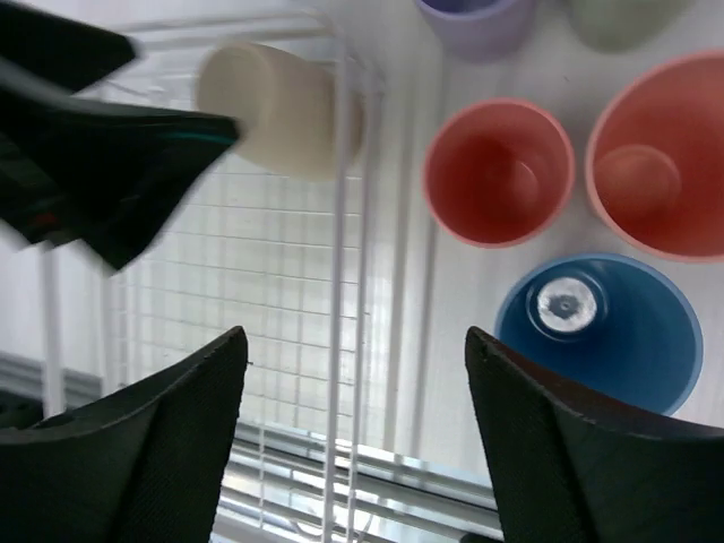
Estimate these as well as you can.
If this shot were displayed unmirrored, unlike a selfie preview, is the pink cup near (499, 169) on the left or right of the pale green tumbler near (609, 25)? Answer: left
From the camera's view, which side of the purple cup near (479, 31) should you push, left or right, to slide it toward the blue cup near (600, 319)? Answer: left
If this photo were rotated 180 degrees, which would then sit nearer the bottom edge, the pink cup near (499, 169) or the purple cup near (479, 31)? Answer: the purple cup
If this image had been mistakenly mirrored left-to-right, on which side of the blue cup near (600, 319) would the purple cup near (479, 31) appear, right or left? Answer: right
